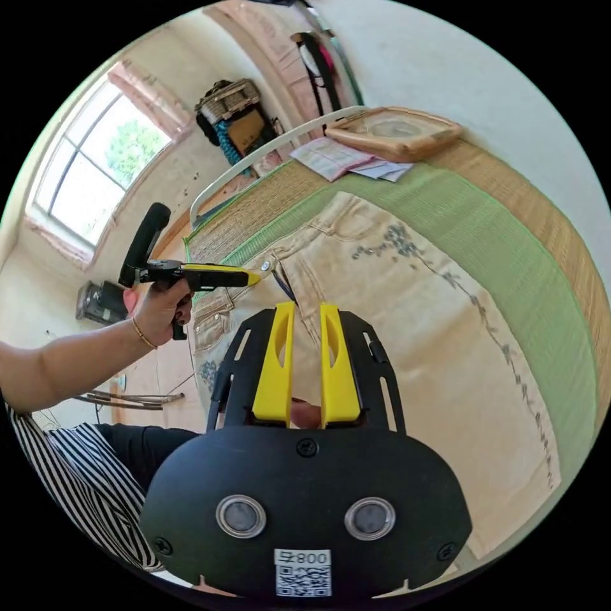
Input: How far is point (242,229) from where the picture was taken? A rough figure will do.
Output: About 16 inches
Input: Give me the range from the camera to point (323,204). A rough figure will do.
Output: About 13 inches
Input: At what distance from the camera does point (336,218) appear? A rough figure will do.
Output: About 12 inches
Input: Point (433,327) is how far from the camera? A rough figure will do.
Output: About 7 inches
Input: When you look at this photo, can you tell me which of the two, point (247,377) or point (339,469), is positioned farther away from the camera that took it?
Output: Point (247,377)
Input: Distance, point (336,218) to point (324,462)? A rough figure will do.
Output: About 13 inches
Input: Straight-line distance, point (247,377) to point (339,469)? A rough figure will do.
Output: About 2 inches
